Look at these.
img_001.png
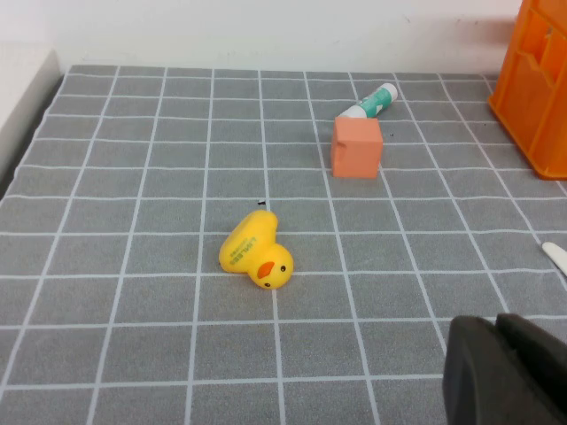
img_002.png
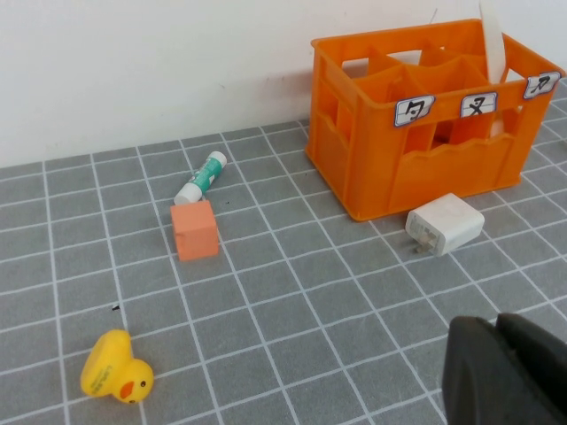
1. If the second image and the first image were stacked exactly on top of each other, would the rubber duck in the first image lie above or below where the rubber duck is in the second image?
above
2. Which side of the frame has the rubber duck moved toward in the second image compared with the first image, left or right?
left
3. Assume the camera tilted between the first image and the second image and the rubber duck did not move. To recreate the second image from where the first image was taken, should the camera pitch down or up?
up
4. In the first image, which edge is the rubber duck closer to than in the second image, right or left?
right
